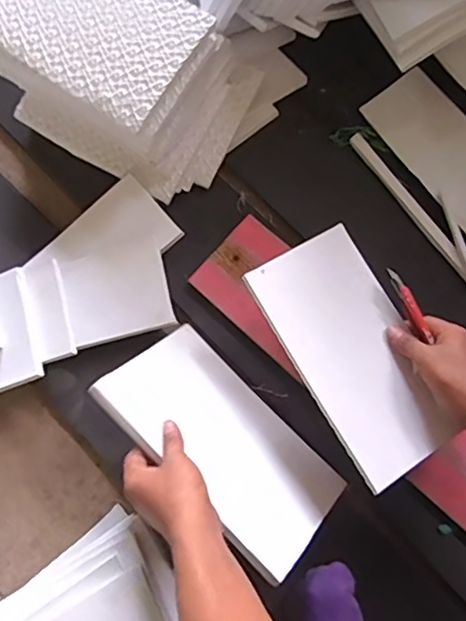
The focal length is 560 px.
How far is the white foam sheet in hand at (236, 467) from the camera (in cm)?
64.4
